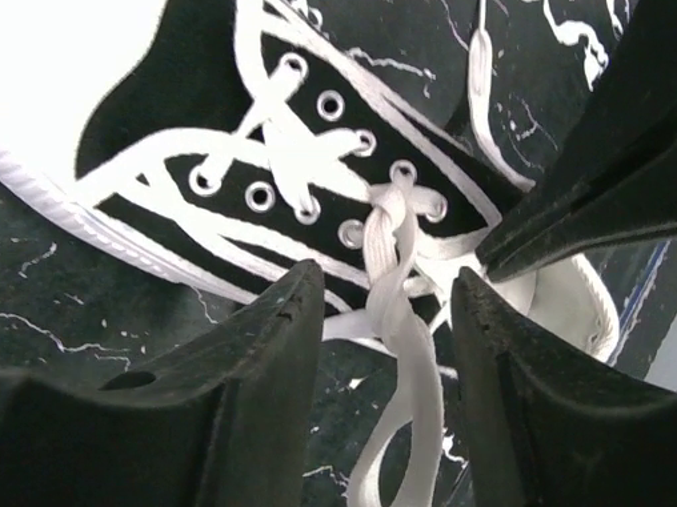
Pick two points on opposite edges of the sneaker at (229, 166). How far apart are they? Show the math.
Physical span ≈ 8.8 cm
Edge pixels: (136, 265), (340, 51)
Apparent span = √((340 − 136)² + (265 − 51)²) = 296 px
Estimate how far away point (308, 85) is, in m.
0.167
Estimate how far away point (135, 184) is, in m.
0.152
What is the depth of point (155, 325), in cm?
20.2
